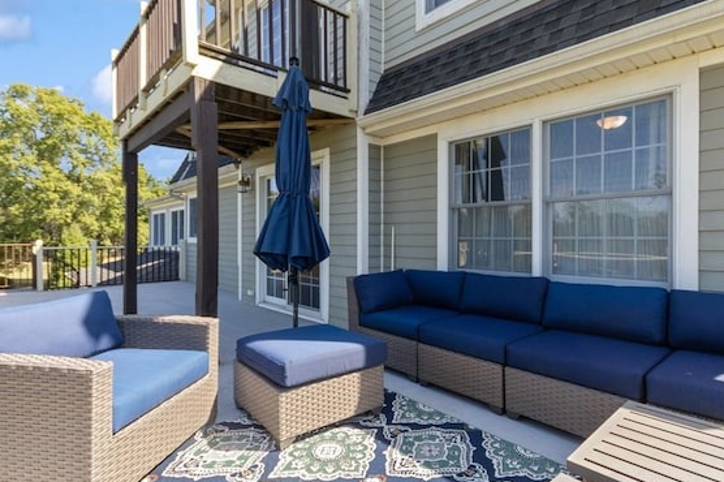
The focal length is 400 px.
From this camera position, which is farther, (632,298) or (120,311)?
(120,311)

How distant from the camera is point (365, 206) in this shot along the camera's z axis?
5.03 meters

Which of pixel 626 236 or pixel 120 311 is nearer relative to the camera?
pixel 626 236

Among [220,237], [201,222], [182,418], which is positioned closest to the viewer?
[182,418]

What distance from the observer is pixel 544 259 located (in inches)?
146

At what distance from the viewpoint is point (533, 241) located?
3745 mm

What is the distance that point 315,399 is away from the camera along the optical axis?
2571 millimetres

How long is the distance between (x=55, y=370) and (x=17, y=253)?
31.8 ft

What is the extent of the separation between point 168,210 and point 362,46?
450 inches

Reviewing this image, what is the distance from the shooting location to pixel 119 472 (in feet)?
6.38

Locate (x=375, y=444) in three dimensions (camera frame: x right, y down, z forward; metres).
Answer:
(0.09, 1.28, 2.51)

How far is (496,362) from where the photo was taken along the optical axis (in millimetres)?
2887

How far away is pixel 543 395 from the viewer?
261cm

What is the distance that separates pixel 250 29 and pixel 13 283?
307 inches

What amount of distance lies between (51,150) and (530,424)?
18756 mm

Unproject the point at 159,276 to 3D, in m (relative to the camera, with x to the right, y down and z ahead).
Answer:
(-5.46, 0.96, 10.87)

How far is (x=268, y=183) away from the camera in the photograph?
22.9 ft

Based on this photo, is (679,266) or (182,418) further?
(679,266)

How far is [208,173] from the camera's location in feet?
12.4

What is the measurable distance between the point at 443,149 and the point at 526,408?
2.83 metres

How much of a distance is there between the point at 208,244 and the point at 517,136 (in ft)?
10.4

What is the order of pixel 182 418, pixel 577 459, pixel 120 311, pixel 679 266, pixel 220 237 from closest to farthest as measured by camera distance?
pixel 577 459 < pixel 182 418 < pixel 679 266 < pixel 120 311 < pixel 220 237

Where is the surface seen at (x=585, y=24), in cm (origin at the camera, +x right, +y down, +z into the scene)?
(178, -173, 310)
